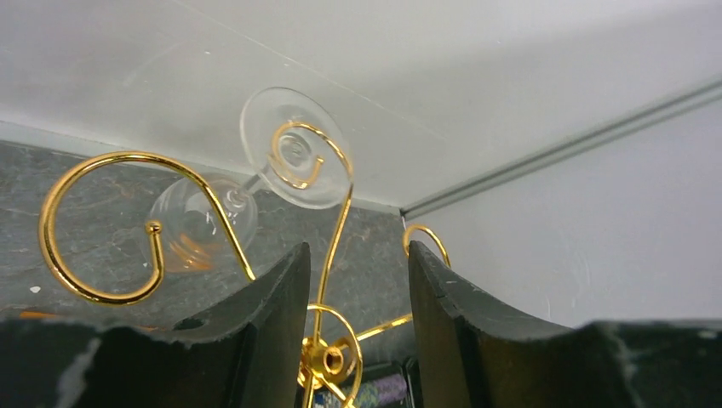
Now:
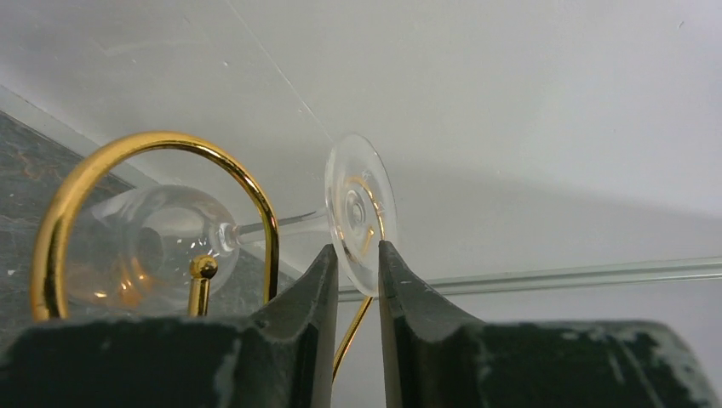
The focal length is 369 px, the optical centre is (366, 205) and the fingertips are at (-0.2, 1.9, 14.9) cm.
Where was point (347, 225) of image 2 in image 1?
[288, 166]
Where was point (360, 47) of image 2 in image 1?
out of view
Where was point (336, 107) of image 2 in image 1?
[312, 48]
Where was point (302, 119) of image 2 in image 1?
[292, 71]
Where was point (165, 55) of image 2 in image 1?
[163, 66]
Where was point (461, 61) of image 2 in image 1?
out of view
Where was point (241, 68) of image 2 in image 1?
[220, 50]
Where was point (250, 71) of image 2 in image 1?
[228, 50]
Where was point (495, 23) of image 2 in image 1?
out of view
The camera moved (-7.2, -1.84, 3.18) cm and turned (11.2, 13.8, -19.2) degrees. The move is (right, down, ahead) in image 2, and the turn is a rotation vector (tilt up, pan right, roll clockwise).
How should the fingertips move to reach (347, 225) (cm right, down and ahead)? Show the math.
Same point in image 1: (288, 166)
Lens distortion: small
Without the rotation = (288, 166) rotated by (-11.2, -13.8, 19.2) degrees = (198, 196)
Shift in x = 198 − 347 = -149 px
Pixels from centre = 198 − 366 = -168 px
Depth = (focal length × move right − pixels from centre × move ahead) / shift = (369 × (-7.2) − (-168) × 3.18) / (-149) = (-2656.8 − (-534.24)) / (-149) = -2122.56 / (-149) = 14.2 cm
Right of the camera = (x − centre x) × depth / focal length = (347 − 366) × 14.2 / 369 = -0.7 cm
Down from the camera = (y − centre y) × depth / focal length = (225 − 205) × 14.2 / 369 = 0.8 cm
Offset = (right, down, depth) − fingertips = (-0.7, 0.8, 14.2) − (-0.2, 1.9, 14.9) = (-0.5, -1.1, -0.7) cm
Would closing now pinch that exact spot? maybe
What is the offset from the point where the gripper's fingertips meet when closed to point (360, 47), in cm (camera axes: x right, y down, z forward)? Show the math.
Same point in image 1: out of view, so can't triangulate
Depth by eye ≈ 29.0 cm
Right of the camera = (x − centre x) × depth / focal length = (360 − 366) × 29.0 / 369 = -0.5 cm
Down from the camera = (y − centre y) × depth / focal length = (47 − 205) × 29.0 / 369 = -12.4 cm
Offset = (right, down, depth) − fingertips = (-0.5, -12.4, 29.0) − (-0.2, 1.9, 14.9) = (-0.3, -14.3, 14.1) cm
Would closing now pinch that exact spot? no
